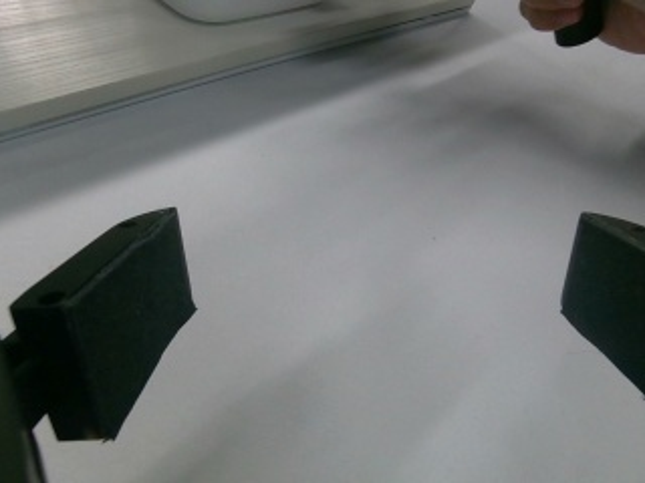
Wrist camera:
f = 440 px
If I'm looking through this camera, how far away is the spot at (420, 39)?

31.6cm

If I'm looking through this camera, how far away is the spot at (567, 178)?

23.7cm

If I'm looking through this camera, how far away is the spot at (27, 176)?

18.8cm

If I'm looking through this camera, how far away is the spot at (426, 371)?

15.4cm

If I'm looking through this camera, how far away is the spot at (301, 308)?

16.4cm

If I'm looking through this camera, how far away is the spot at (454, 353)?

16.0cm

